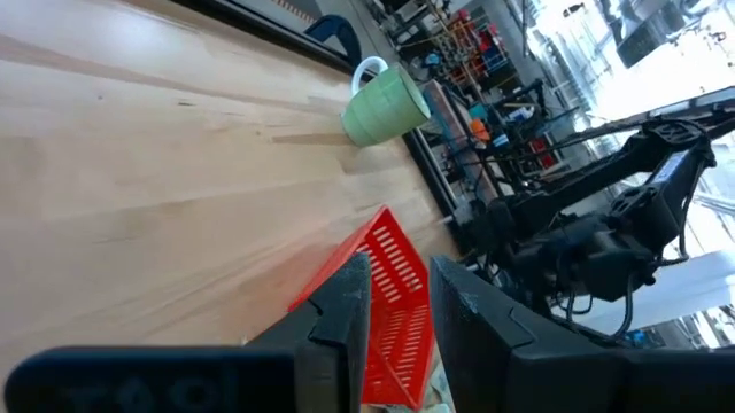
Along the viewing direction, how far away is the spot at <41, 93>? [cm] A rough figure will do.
20
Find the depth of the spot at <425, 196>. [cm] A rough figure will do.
71
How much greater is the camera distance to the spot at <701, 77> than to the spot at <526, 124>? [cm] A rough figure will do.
42
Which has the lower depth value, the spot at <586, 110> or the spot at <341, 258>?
spot at <341, 258>
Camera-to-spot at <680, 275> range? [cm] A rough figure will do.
297
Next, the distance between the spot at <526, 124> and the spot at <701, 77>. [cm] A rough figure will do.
177
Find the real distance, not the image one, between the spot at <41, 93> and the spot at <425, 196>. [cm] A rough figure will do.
58
